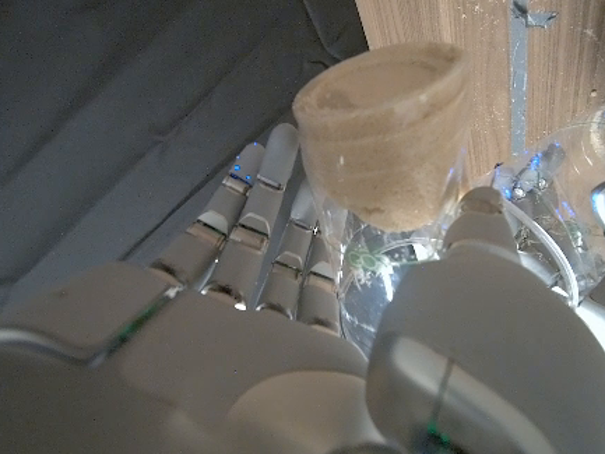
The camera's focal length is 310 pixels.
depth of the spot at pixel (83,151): 0.425 m
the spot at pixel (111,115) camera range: 0.423 m
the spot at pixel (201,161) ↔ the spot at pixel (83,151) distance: 0.152 m
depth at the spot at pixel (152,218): 0.498 m
